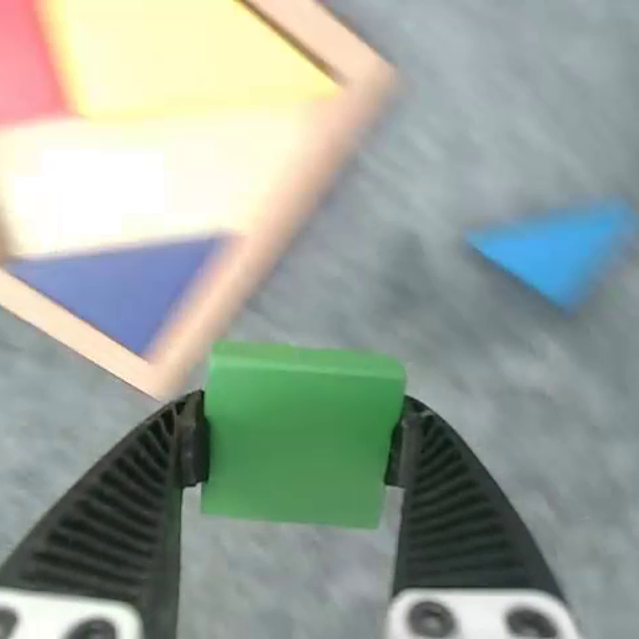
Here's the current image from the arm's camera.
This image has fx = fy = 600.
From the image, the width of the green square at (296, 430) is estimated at 3.7 cm.
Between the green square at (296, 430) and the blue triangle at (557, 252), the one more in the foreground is the green square.
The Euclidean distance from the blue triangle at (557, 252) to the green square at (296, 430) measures 10.9 cm.
